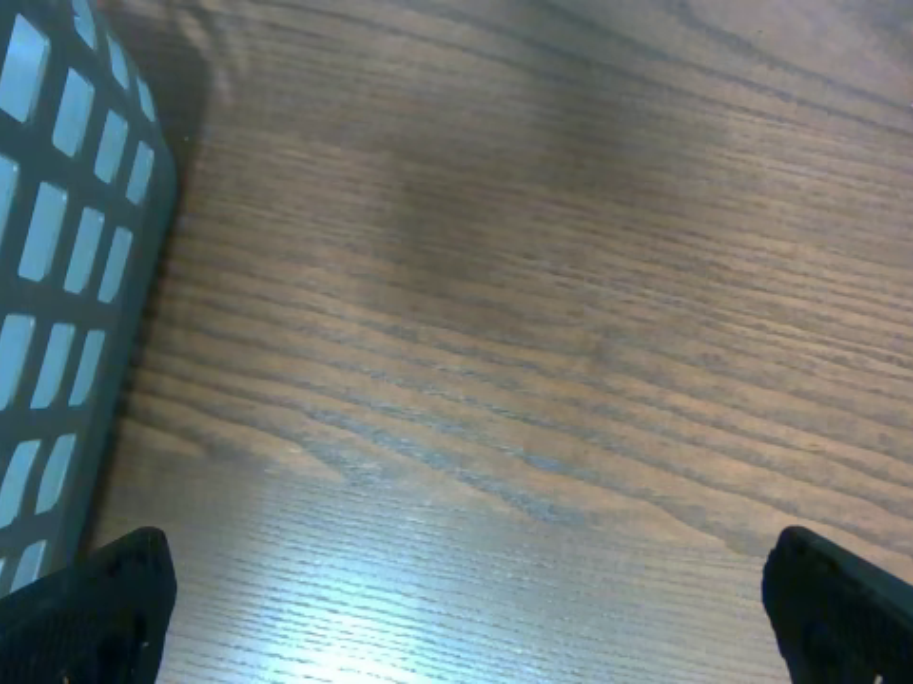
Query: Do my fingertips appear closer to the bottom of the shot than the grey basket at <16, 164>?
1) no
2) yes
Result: 2
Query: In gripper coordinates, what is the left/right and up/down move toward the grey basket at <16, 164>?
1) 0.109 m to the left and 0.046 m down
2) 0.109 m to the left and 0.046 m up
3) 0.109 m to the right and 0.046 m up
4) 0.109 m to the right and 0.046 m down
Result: 2
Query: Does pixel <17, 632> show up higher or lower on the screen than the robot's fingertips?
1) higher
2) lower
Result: 2
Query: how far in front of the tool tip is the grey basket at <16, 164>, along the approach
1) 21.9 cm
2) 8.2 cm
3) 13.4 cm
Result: 2
